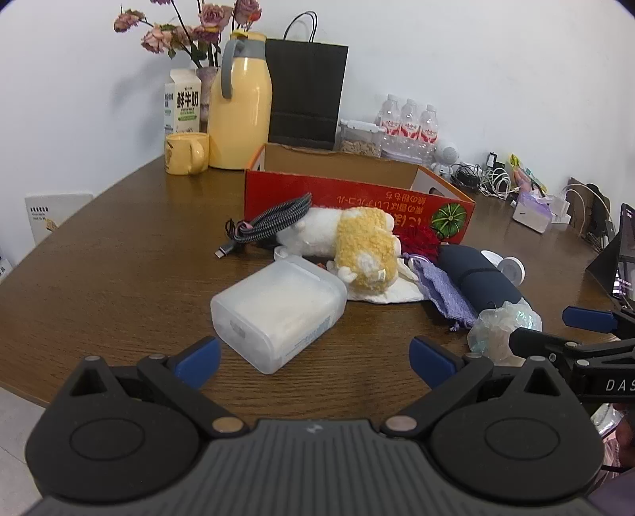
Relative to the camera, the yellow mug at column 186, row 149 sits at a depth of twenty inches.
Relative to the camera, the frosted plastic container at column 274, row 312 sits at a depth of seven inches.
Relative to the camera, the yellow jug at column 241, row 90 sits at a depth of twenty inches.
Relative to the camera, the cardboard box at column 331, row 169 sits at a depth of twenty-two inches.
